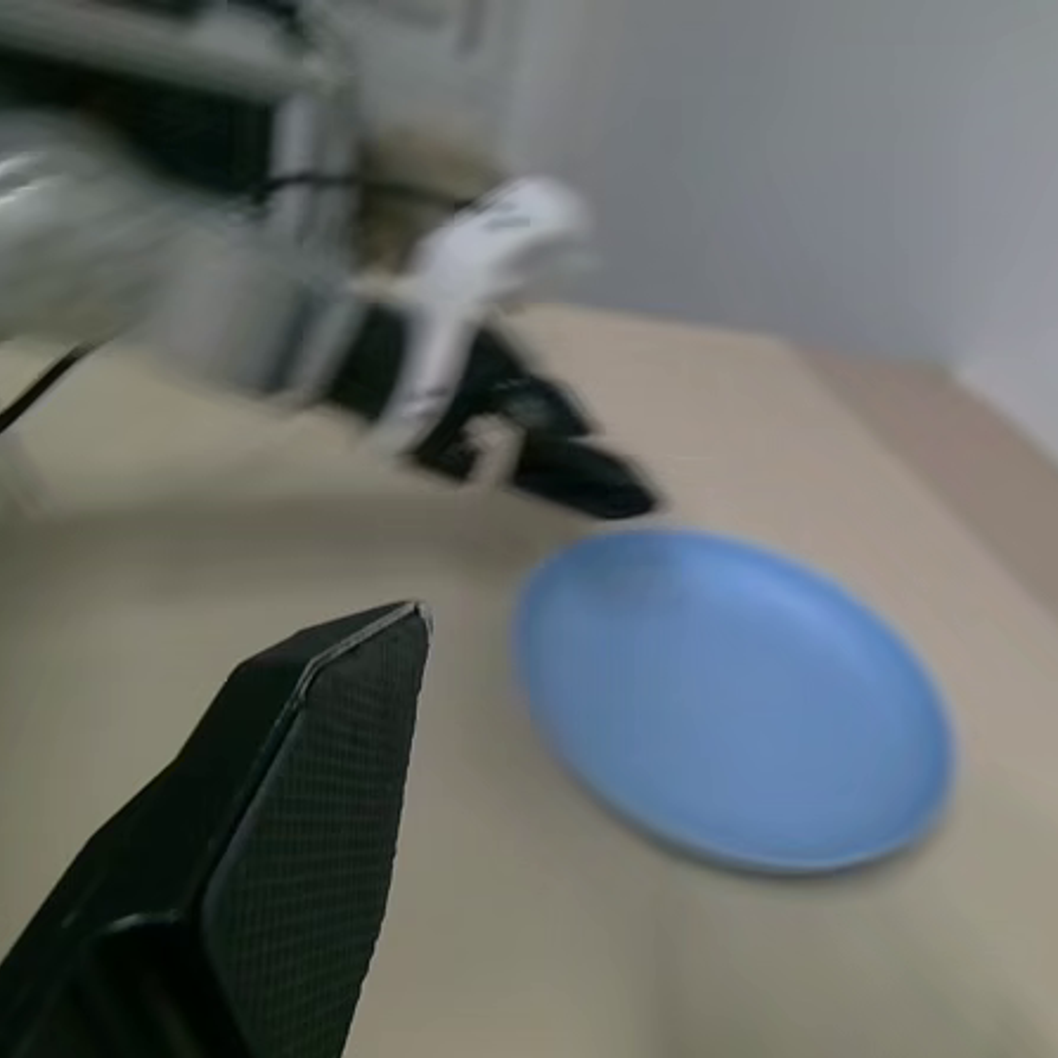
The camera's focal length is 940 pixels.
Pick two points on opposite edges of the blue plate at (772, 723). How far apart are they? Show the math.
Real size ≈ 18.7 cm
Edges: (524, 599), (941, 808)
Size in the image = √((941 − 524)² + (808 − 599)²) = 466 px
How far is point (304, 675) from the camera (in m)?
0.07
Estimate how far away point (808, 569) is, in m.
0.49
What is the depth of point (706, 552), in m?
0.47
